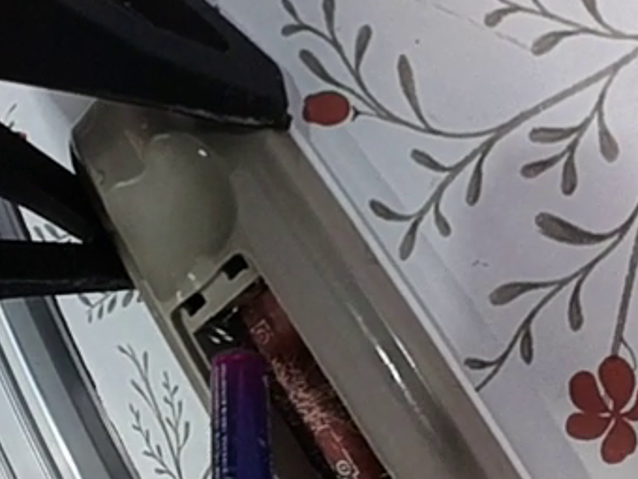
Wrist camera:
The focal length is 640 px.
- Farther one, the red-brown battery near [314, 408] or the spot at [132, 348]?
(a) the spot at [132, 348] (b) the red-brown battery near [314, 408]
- (a) the spot at [132, 348]
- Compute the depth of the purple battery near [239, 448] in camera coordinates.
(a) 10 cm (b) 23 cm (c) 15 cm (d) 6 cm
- (a) 10 cm
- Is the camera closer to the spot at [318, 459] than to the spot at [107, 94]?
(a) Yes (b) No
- (b) No
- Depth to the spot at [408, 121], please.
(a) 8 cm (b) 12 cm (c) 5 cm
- (b) 12 cm
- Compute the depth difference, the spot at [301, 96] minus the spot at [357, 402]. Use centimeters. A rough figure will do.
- 2 cm
